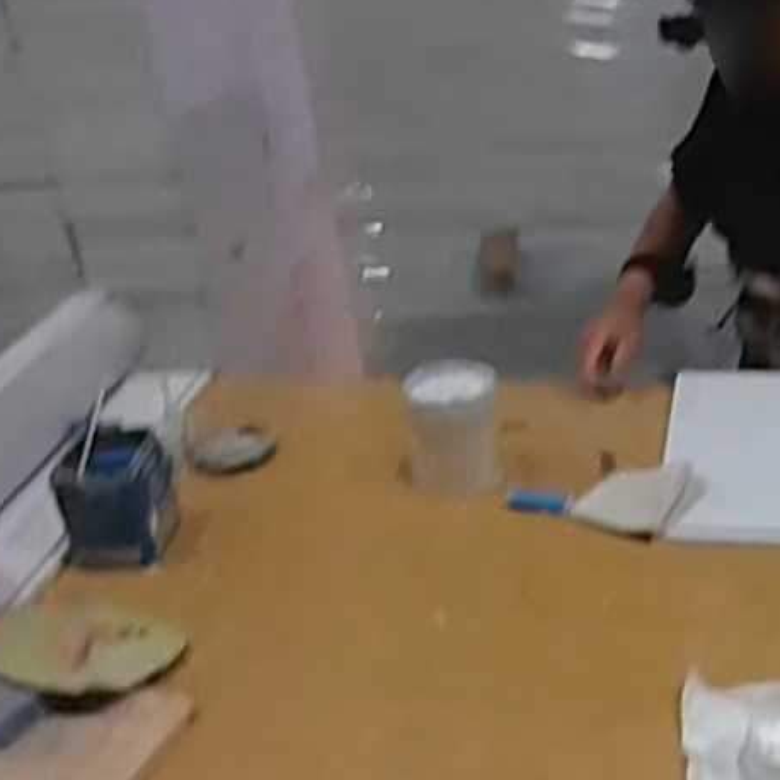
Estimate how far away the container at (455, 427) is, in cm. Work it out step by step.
Edge pixels: (449, 358), (449, 496)
Real span ≈ 14.9 cm
Apparent span = 496 - 358 = 138 px
Focal length ≈ 1080 px
Depth = focal length × real span / apparent span = 1080 × 14.9 / 138 = 116.6 cm
